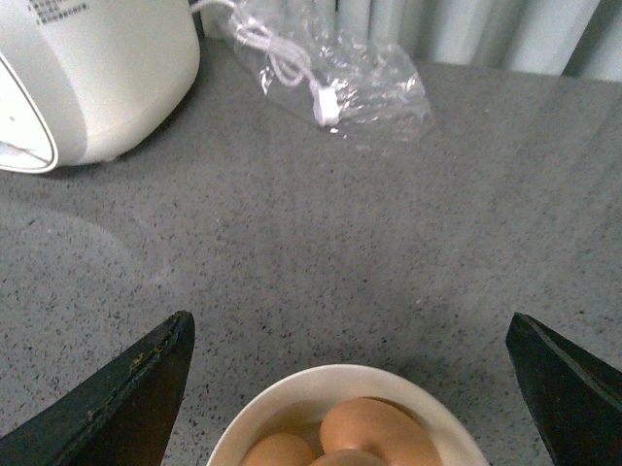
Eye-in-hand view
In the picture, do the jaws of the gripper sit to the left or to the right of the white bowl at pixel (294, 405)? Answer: right
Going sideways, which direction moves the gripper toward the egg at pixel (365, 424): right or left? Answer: right
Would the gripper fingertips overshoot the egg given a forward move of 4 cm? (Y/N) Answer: Y
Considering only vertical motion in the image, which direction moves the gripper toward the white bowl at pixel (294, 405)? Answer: down
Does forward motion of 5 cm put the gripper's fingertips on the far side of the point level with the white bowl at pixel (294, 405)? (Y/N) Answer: Y
